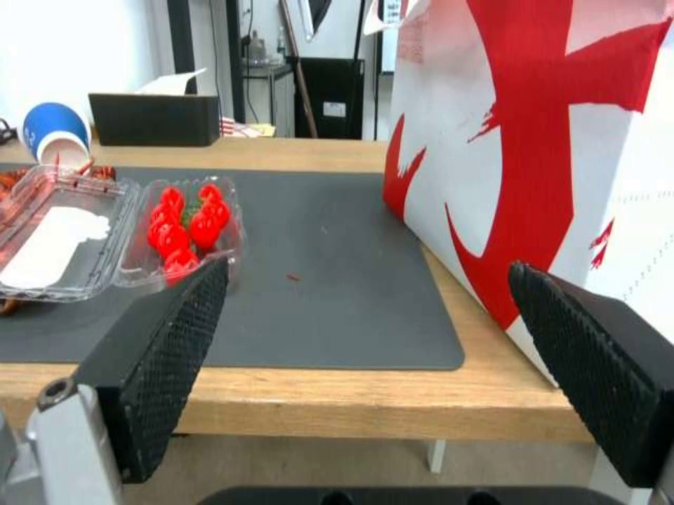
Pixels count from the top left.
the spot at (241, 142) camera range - 78.3 cm
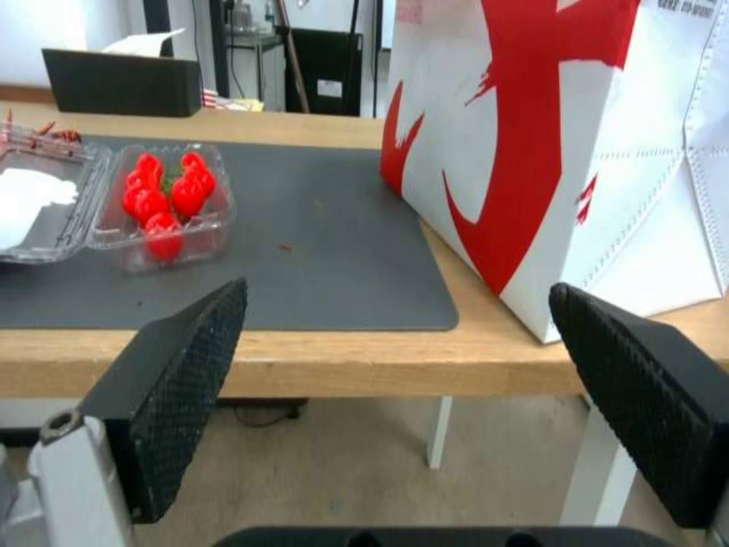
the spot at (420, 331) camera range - 25.9 cm
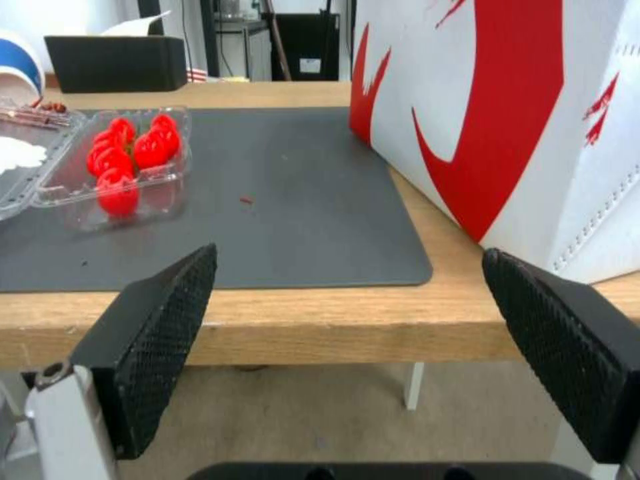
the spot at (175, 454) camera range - 97.5 cm
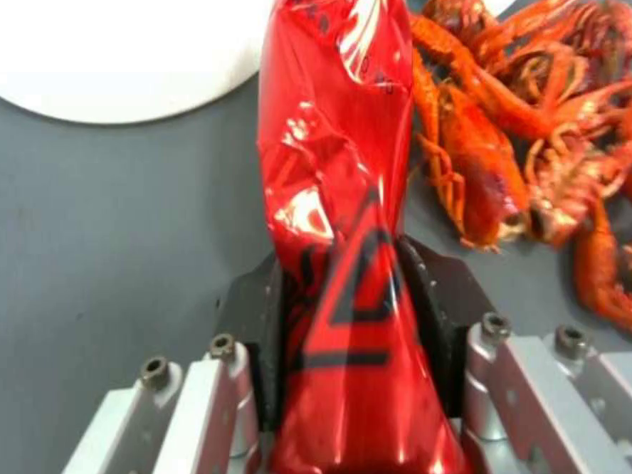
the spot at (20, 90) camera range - 14.6 cm
